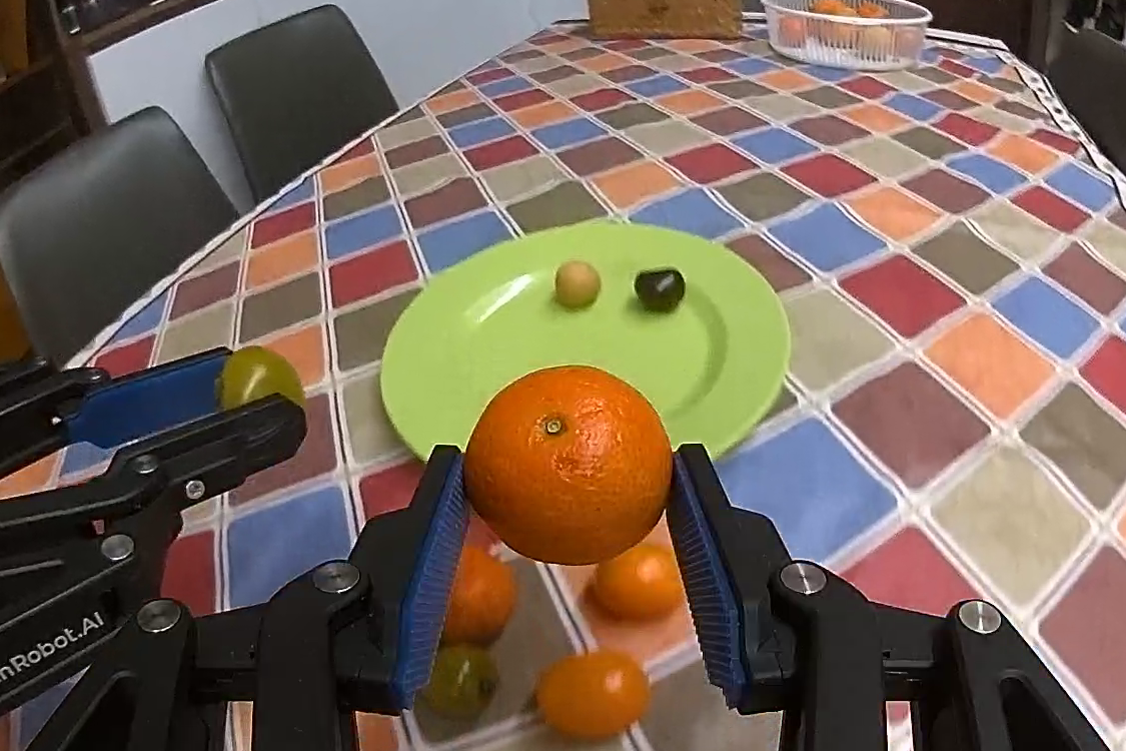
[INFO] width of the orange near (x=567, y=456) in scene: 3.9 cm
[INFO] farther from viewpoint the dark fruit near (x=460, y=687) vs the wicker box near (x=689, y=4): the wicker box
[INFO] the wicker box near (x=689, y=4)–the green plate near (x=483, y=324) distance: 75.4 cm
